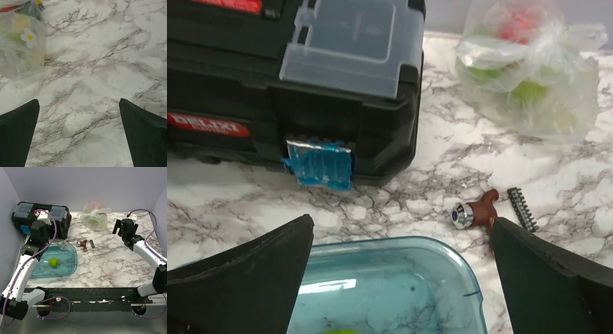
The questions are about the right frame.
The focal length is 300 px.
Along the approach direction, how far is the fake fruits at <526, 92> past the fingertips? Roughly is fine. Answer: About 33 centimeters along the axis.
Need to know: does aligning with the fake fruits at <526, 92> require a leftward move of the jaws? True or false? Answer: false
